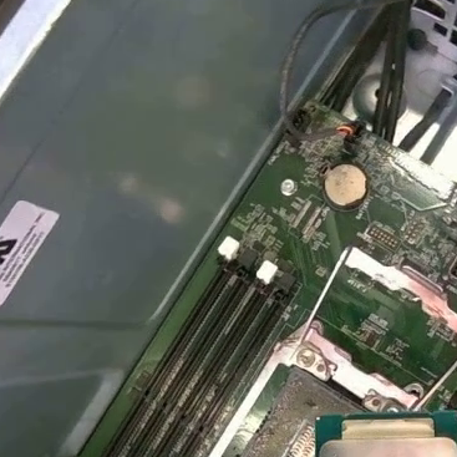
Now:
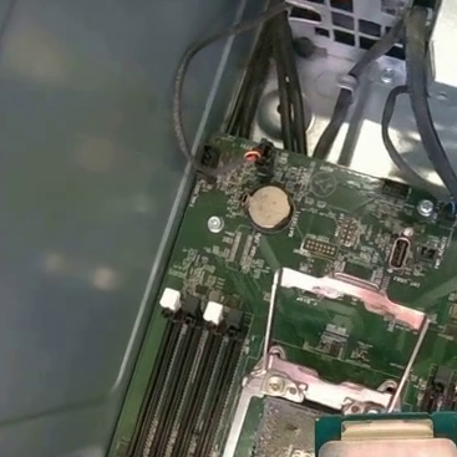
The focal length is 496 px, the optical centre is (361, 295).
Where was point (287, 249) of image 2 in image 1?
[351, 230]
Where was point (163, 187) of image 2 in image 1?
[251, 138]
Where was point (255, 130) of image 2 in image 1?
[349, 107]
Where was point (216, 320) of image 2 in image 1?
[266, 280]
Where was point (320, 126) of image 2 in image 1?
[411, 120]
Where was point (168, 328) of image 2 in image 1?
[218, 275]
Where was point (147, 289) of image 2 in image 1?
[207, 232]
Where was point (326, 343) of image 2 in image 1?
[365, 331]
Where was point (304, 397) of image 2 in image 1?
[330, 377]
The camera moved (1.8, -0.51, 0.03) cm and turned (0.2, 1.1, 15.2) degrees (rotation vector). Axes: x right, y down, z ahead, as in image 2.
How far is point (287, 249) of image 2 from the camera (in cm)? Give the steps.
Match in image 1: (351, 230)
Lens distortion: small
With the camera's turn undone = (351, 230) rotated by (-0.2, -1.1, -15.2) degrees = (325, 238)
Parallax in x = 325 - 287 = 38 px
Pixels from centre = 325 - 361 = -36 px
Depth = (focal length × move right - pixels from centre × move ahead) / parallax = (496 × 1.8 - (-36) × 0.03) / 38 = (892.8 - (-1.08)) / 38 = 893.88 / 38 = 23.5 cm
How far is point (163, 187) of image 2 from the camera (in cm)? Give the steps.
Match in image 1: (251, 138)
Lens distortion: small
With the camera's turn undone = (251, 138) rotated by (-0.2, -1.1, -15.2) degrees = (204, 175)
Parallax in x = 204 - 163 = 41 px
Pixels from centre = 204 - 361 = -157 px
Depth = (focal length × move right - pixels from centre × move ahead) / parallax = (496 × 1.8 - (-157) × 0.03) / 41 = (892.8 - (-4.71)) / 41 = 897.51 / 41 = 21.9 cm
